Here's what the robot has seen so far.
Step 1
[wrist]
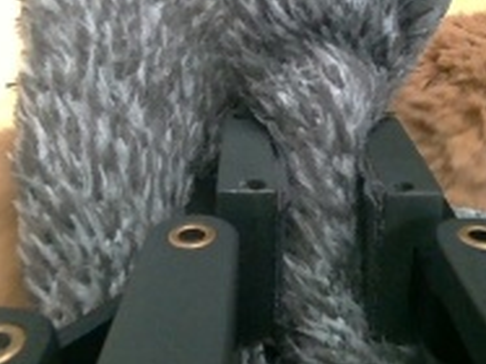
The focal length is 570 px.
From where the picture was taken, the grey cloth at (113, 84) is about 104 millimeters away.
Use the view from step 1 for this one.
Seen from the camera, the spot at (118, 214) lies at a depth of 102 millimeters.
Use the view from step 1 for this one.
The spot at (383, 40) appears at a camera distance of 99 millimeters.
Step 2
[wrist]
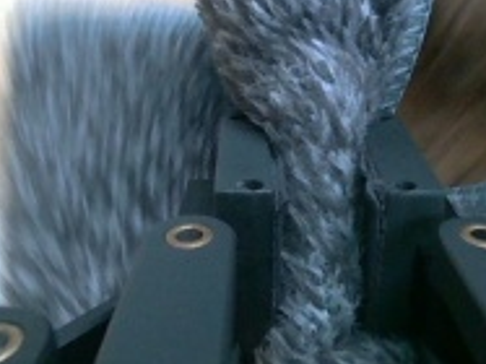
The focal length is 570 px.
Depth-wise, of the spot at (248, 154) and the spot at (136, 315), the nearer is the spot at (136, 315).
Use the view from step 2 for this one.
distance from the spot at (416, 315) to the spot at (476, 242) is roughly 18 millimeters
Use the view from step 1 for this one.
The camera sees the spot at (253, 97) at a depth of 101 millimeters.
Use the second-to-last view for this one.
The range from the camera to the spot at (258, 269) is 86 millimeters.
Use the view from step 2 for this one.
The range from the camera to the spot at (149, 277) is 70 millimeters.
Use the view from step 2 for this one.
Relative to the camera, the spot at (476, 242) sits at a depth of 74 millimeters.
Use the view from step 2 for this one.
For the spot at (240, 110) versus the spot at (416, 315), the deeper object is the spot at (240, 110).
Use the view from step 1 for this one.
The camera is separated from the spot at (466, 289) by 66 millimeters.
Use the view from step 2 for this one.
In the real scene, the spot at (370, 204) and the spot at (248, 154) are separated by 21 millimeters, point to point.
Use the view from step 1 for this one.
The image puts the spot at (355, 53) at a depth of 98 millimeters.
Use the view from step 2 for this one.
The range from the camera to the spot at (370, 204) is 88 millimeters.
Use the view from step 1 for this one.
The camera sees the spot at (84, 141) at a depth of 102 millimeters.
